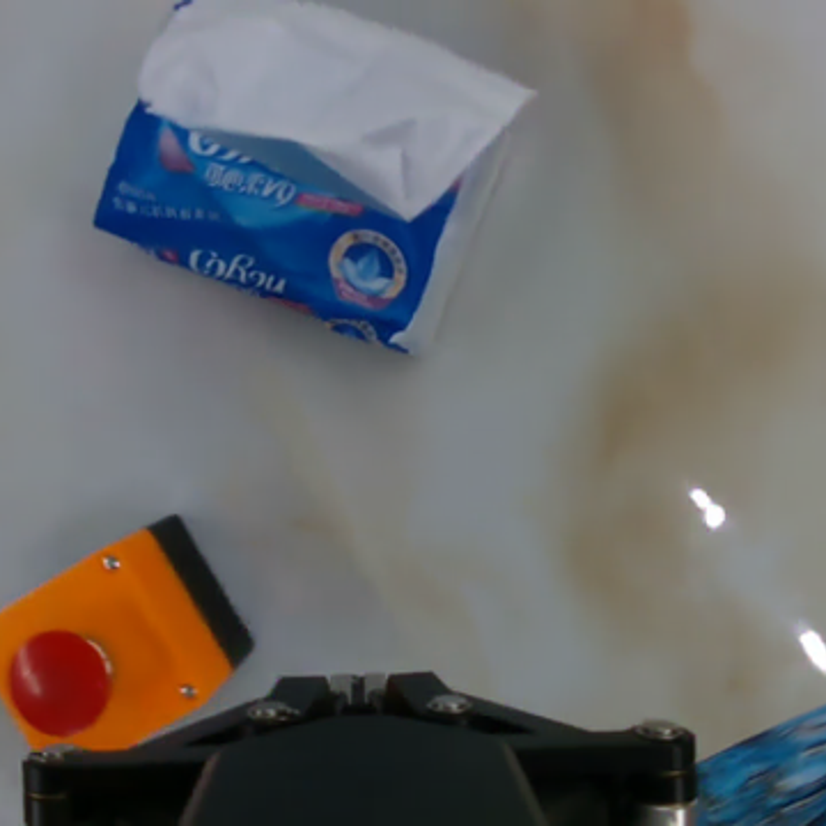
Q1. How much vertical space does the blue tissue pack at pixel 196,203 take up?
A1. Its top is 0.061 m up.

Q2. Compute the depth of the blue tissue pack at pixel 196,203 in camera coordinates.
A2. The camera is 0.387 m from the blue tissue pack at pixel 196,203.

